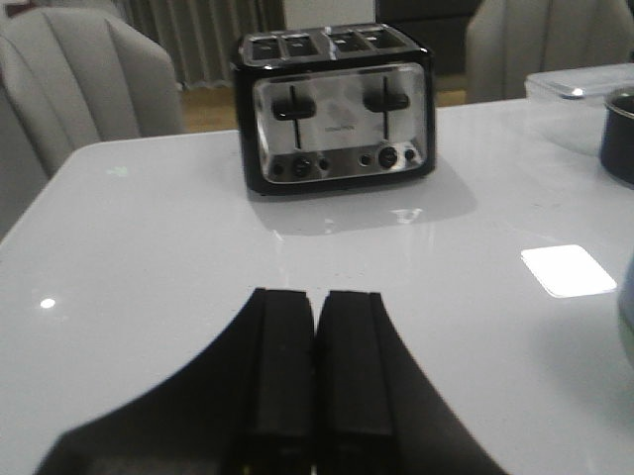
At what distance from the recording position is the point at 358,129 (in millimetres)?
622

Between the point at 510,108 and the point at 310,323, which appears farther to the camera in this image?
the point at 510,108

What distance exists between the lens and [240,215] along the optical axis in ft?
2.052

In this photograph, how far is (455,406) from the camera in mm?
359

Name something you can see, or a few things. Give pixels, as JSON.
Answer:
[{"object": "stacked bowls", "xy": [626, 317]}]

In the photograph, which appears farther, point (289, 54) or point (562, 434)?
point (289, 54)

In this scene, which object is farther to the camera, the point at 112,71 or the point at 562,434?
the point at 112,71

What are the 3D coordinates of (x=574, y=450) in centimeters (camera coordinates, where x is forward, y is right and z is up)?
(32.3, 16.9, -15.5)

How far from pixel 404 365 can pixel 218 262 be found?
1.521 feet

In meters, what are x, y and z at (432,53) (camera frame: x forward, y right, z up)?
(0.600, 0.141, 0.199)

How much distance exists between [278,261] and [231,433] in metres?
0.464

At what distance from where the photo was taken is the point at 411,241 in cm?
54.7

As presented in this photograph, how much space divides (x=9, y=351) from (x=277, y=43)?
1.698 ft

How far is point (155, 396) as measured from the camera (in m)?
0.074

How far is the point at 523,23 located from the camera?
1.611 metres

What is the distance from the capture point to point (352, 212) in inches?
24.10

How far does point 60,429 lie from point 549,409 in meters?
0.356

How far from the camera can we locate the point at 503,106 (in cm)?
91.5
